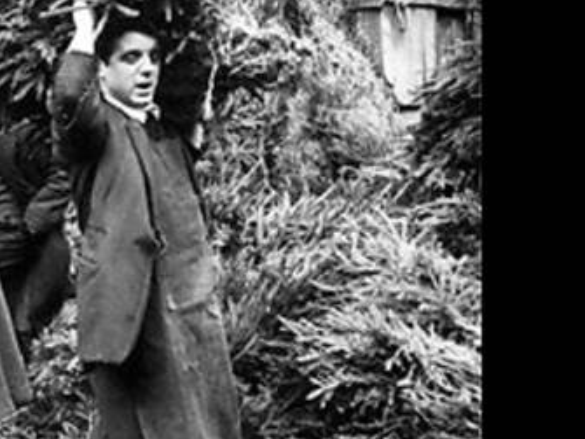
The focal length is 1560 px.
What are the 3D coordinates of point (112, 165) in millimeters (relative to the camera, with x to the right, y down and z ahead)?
(-413, -125, 3578)

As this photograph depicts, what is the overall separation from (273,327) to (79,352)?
24.7 inches

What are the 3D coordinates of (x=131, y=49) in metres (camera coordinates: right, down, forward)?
(-0.36, -0.38, 3.53)

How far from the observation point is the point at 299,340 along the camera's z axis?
12.9ft

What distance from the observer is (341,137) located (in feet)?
13.4

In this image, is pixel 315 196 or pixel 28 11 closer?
pixel 28 11

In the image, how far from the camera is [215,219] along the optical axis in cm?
419

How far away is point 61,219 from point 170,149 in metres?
0.41

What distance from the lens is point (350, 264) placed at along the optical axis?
400 centimetres

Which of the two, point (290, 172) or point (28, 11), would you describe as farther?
point (290, 172)

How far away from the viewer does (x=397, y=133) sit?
13.1ft

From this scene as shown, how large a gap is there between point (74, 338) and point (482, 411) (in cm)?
141

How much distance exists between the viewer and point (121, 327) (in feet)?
11.7

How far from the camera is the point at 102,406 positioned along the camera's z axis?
369 centimetres

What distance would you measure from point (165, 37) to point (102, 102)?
0.70 ft

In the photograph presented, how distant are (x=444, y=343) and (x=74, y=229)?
983 mm

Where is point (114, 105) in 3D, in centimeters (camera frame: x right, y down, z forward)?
(-41, -26, 357)

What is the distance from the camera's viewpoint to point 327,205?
4089 mm

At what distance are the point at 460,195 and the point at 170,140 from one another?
2.54 feet

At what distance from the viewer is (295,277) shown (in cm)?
403
